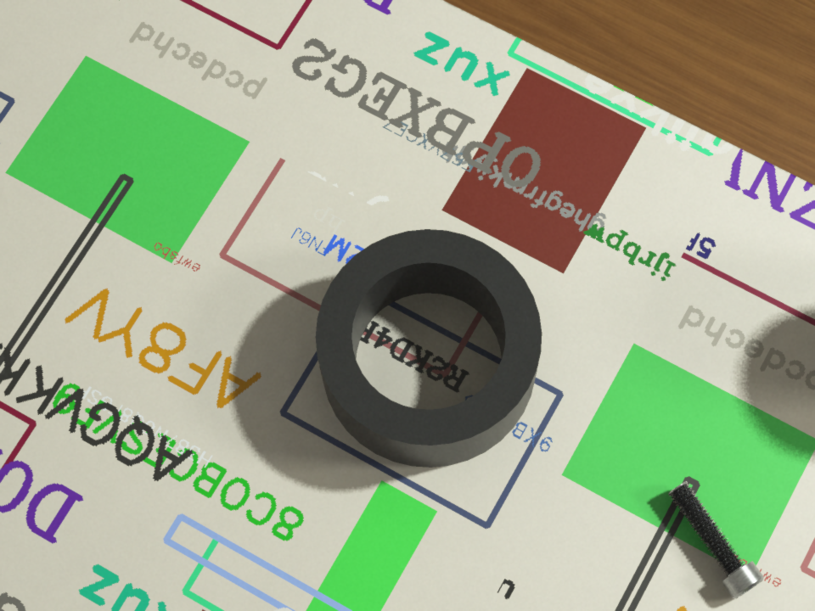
- What's the distance to the spot at pixel (393,423) from the camera position in millimeters? Answer in JSON.
- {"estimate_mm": 832}
- What's the distance to the spot at pixel (139,290) from the camera position in millimeters? Answer in JSON.
- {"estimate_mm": 906}
- What's the distance to the spot at pixel (671,429) from the camera position in millimeters? Answer in JSON.
- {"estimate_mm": 879}
